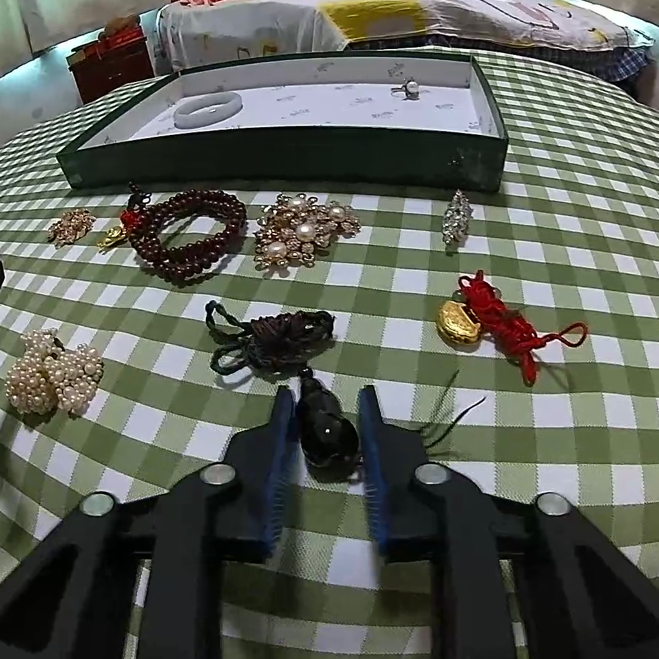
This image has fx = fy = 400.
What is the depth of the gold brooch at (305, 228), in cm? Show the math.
Real span ≈ 5.2 cm
Endpoints: (256, 233), (360, 224)
Span in the image = sqrt((360 - 256)^2 + (233 - 224)^2) = 104 px
Distance from the camera = focal length * real span / span in the image = 400 * 5.2 / 104 = 20.0 cm
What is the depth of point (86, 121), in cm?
44.0
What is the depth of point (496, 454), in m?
0.111
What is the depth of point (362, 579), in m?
0.090
